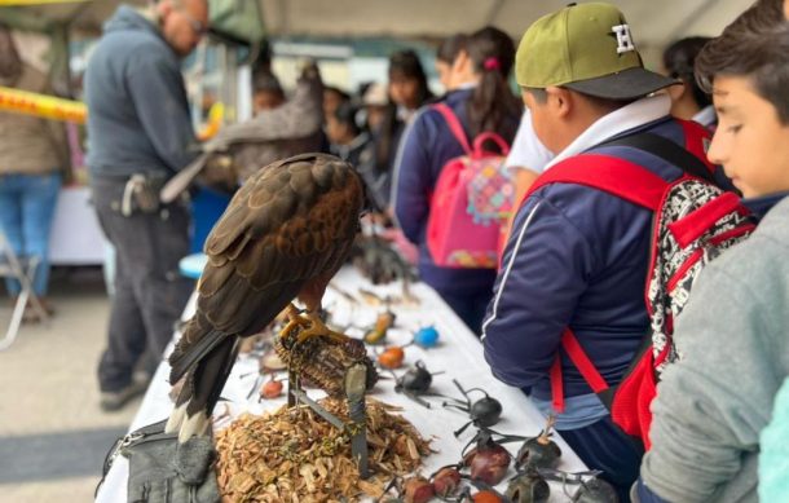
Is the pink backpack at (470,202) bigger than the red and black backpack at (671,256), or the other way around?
the red and black backpack
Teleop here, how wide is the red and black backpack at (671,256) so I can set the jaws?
0.3 m
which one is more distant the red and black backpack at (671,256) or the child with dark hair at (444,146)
the child with dark hair
